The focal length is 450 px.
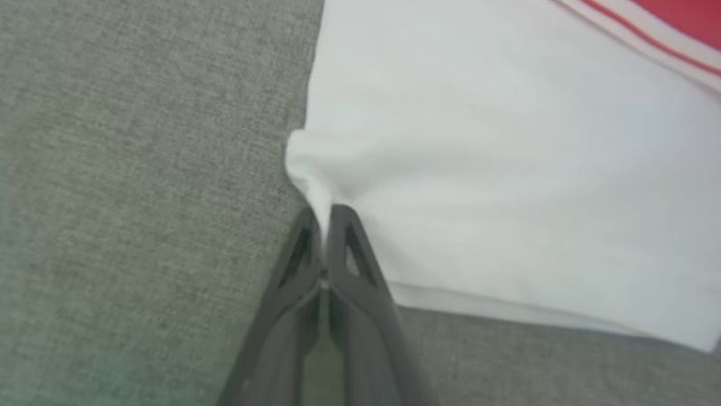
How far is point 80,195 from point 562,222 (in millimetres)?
114

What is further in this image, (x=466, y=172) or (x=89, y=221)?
(x=466, y=172)

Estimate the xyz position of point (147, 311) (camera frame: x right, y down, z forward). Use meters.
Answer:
(-0.044, 0.023, 0.088)

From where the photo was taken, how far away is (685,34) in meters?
0.135

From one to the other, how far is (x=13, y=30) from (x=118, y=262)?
0.214 ft

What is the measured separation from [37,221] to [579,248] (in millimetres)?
126

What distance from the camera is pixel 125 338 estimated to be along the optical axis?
0.281 feet

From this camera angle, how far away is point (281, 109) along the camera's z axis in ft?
0.355

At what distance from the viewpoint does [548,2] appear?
13.4 centimetres

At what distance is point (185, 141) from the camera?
3.95 inches

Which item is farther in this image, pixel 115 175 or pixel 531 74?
pixel 531 74

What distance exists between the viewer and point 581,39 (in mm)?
131

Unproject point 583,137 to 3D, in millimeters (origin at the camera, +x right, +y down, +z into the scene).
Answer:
(58, -17, 120)

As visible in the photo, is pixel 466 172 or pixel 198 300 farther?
pixel 466 172

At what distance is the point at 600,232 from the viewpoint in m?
0.115

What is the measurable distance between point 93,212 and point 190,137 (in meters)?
0.027

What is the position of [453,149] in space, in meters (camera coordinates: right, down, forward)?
(0.023, -0.013, 0.112)

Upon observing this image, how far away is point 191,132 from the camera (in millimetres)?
101

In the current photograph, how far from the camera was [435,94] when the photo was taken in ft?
0.381
